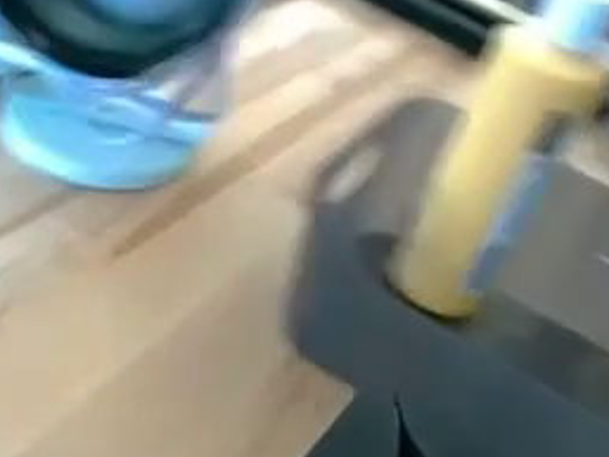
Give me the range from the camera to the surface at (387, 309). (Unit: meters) About 0.300 m.
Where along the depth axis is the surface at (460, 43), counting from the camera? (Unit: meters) About 0.720 m.
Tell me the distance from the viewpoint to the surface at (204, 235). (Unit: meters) About 0.396 m.
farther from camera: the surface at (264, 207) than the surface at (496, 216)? Yes.
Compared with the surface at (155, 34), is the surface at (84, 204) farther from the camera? Yes.
